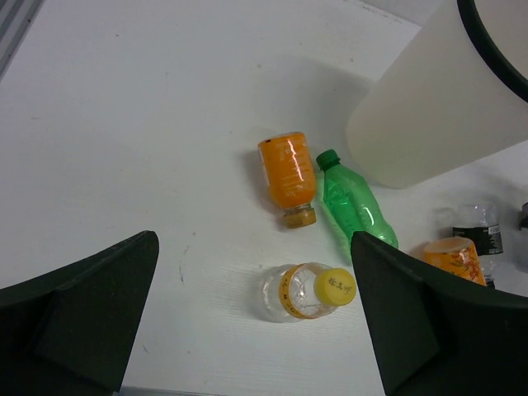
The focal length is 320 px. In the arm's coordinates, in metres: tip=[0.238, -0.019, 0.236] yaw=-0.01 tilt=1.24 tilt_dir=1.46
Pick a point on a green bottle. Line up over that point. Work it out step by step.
Green bottle: at (351, 202)
Going straight down, the gripper lands at: (201, 284)
Offset right in the image ~ 0.185 m
Offset up in the image ~ 0.106 m
Image right, in the arm's axes = (cos(yaw), sin(yaw)) = (cos(-0.01), sin(-0.01)) = (1.000, -0.010)
Image up, in the arm's axes = (-sin(yaw), cos(yaw)) = (0.010, 1.000)
Move = offset right * image right + offset up * image up = 0.185 * (1.000, -0.010) + 0.106 * (0.010, 1.000) = (0.186, 0.104) m
Goal = tip + move = (0.238, -0.019) + (0.186, 0.104) = (0.424, 0.085) m
Distance to move = sqrt(0.186**2 + 0.104**2) = 0.213 m
Lined up before moving (within 0.02 m)? 0.213 >= 0.02, so no
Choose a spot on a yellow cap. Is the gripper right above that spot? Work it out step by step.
Yellow cap: at (336, 289)
Going straight down, the gripper lands at: (201, 284)
Offset right in the image ~ 0.098 m
Offset up in the image ~ -0.013 m
Image right, in the arm's axes = (cos(yaw), sin(yaw)) = (cos(-0.01), sin(-0.01)) = (1.000, -0.010)
Image up, in the arm's axes = (-sin(yaw), cos(yaw)) = (0.010, 1.000)
Move = offset right * image right + offset up * image up = 0.098 * (1.000, -0.010) + (-0.013) * (0.010, 1.000) = (0.098, -0.014) m
Goal = tip + move = (0.238, -0.019) + (0.098, -0.014) = (0.336, -0.033) m
Distance to move = sqrt(0.098**2 + (-0.014)**2) = 0.099 m
Lined up (within 0.02 m)? 0.099 >= 0.02, so no
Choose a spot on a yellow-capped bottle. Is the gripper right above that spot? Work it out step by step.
Yellow-capped bottle: at (308, 290)
Going straight down, the gripper lands at: (201, 284)
Offset right in the image ~ 0.083 m
Offset up in the image ~ -0.013 m
Image right, in the arm's axes = (cos(yaw), sin(yaw)) = (cos(-0.01), sin(-0.01)) = (1.000, -0.010)
Image up, in the arm's axes = (-sin(yaw), cos(yaw)) = (0.010, 1.000)
Move = offset right * image right + offset up * image up = 0.083 * (1.000, -0.010) + (-0.013) * (0.010, 1.000) = (0.083, -0.014) m
Goal = tip + move = (0.238, -0.019) + (0.083, -0.014) = (0.321, -0.033) m
Distance to move = sqrt(0.083**2 + (-0.014)**2) = 0.084 m
Lined up (within 0.02 m)? 0.084 >= 0.02, so no
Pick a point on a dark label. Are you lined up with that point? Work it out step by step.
Dark label: at (487, 238)
Going straight down, the gripper lands at: (201, 284)
Offset right in the image ~ 0.388 m
Offset up in the image ~ 0.066 m
Image right, in the arm's axes = (cos(yaw), sin(yaw)) = (cos(-0.01), sin(-0.01)) = (1.000, -0.010)
Image up, in the arm's axes = (-sin(yaw), cos(yaw)) = (0.010, 1.000)
Move = offset right * image right + offset up * image up = 0.388 * (1.000, -0.010) + 0.066 * (0.010, 1.000) = (0.389, 0.062) m
Goal = tip + move = (0.238, -0.019) + (0.389, 0.062) = (0.627, 0.043) m
Distance to move = sqrt(0.389**2 + 0.062**2) = 0.394 m
Lined up (within 0.02 m)? 0.394 >= 0.02, so no
